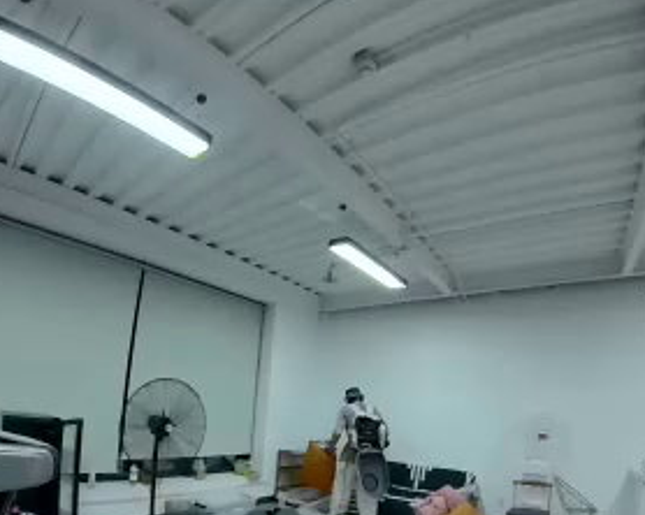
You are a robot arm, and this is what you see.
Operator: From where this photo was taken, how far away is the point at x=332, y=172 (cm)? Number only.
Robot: 233.5
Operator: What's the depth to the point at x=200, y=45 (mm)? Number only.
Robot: 1585
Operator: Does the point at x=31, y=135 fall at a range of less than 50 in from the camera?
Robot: No
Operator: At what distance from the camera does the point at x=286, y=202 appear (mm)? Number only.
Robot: 3018
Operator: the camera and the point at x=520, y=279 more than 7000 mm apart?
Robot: No
